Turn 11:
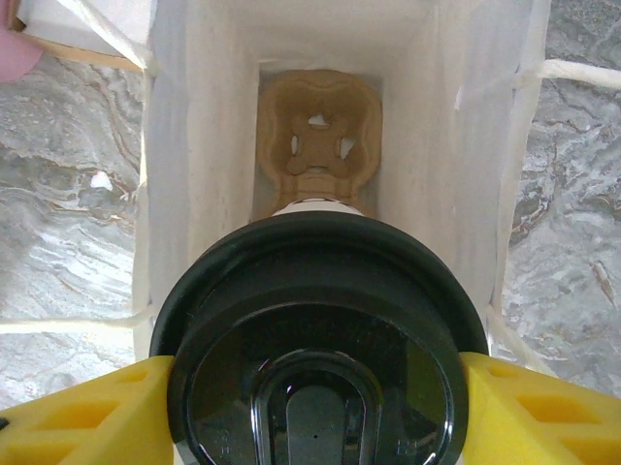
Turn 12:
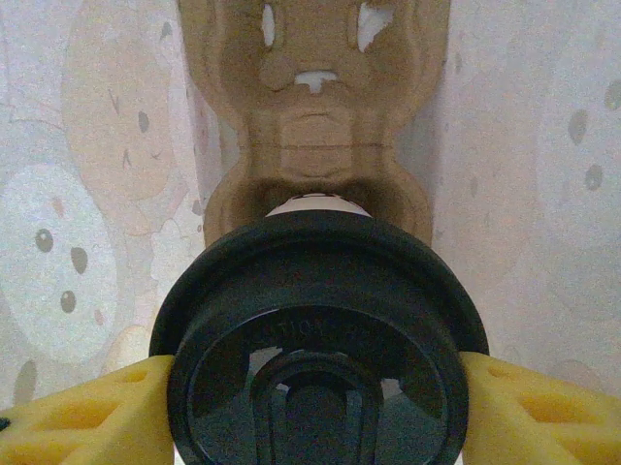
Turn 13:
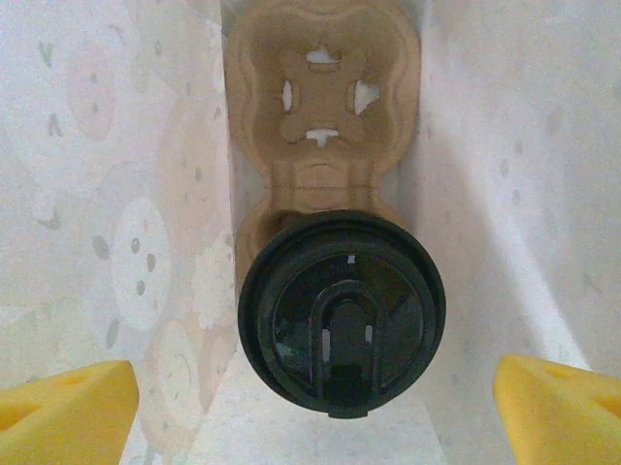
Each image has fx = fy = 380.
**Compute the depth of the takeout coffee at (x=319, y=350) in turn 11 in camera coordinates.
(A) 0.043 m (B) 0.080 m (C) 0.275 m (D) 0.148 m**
(B) 0.080 m

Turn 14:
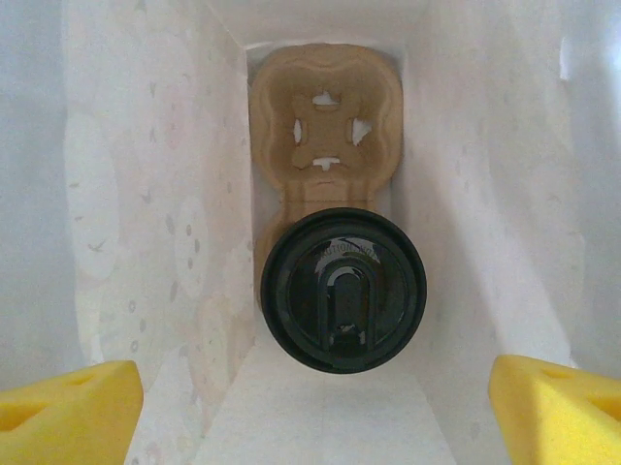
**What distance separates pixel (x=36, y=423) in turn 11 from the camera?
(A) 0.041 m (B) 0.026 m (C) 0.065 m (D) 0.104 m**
(C) 0.065 m

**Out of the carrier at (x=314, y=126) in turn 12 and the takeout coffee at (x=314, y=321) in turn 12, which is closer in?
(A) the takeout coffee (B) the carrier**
(A) the takeout coffee

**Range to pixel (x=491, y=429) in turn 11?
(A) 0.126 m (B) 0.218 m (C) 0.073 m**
(C) 0.073 m

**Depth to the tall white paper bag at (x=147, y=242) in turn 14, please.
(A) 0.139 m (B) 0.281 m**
(A) 0.139 m

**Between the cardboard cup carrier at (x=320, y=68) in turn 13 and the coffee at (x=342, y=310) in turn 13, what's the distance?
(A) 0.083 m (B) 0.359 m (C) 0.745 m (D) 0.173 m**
(D) 0.173 m

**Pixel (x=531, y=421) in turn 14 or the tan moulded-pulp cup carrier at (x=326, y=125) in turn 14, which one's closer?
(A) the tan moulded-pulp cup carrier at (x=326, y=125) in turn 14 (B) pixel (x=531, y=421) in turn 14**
(B) pixel (x=531, y=421) in turn 14

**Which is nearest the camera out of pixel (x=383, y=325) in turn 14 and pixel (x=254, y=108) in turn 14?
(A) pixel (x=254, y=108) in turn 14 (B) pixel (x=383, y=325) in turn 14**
(B) pixel (x=383, y=325) in turn 14

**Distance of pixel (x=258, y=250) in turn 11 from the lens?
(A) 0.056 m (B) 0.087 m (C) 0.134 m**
(B) 0.087 m

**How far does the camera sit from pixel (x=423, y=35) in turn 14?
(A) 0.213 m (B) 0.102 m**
(A) 0.213 m

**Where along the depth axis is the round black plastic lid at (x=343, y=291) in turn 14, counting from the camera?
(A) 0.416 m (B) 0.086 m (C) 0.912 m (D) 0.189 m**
(D) 0.189 m

